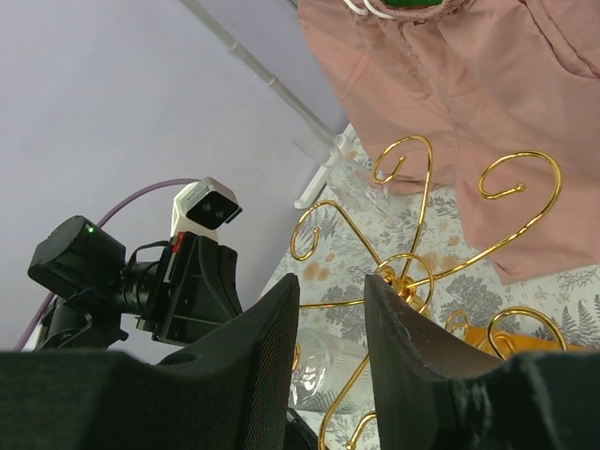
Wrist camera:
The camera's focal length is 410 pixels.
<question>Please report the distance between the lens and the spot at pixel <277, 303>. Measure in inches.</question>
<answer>~4.4 in</answer>
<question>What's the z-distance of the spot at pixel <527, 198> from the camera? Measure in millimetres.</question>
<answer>~545 mm</answer>
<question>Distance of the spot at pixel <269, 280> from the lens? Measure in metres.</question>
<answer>~0.967 m</answer>
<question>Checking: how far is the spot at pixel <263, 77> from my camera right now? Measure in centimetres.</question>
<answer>~84.9 cm</answer>
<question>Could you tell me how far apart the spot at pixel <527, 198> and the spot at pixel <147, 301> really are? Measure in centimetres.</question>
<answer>~49.9 cm</answer>
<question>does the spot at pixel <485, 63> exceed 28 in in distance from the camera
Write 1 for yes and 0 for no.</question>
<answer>0</answer>
